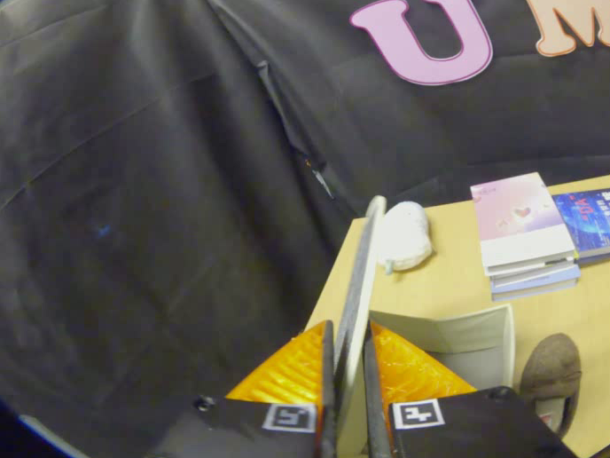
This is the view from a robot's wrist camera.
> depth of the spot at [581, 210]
35 centimeters.
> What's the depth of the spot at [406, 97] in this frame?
64 centimeters.
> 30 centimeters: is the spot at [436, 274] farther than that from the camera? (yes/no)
Yes.
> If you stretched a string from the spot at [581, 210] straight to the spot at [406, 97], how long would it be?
52 centimeters.
